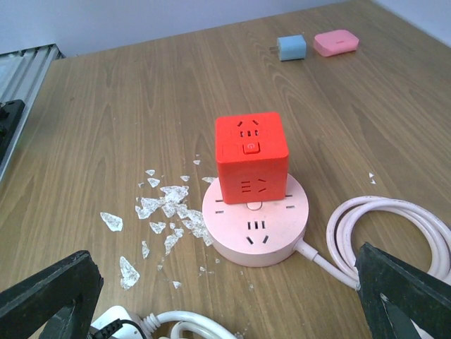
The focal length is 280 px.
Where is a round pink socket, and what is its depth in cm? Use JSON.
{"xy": [254, 234], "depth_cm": 24.1}
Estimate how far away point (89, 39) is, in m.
0.615
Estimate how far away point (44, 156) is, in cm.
38.0
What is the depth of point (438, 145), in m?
0.322
